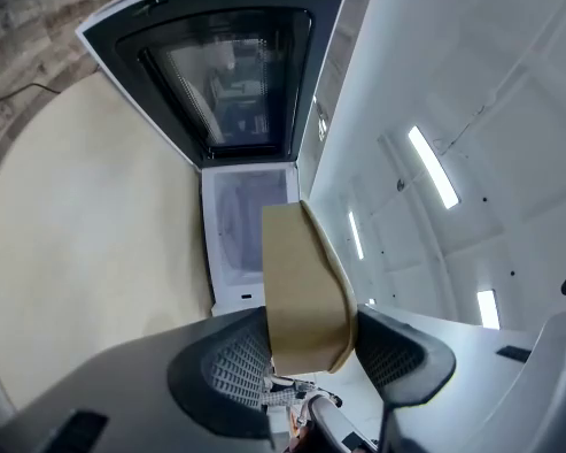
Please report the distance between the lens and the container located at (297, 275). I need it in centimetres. 10.9
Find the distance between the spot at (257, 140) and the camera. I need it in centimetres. 32.9
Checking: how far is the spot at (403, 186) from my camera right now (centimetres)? 221.8
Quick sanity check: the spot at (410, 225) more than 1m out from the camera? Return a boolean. True
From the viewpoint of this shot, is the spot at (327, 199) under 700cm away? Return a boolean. True
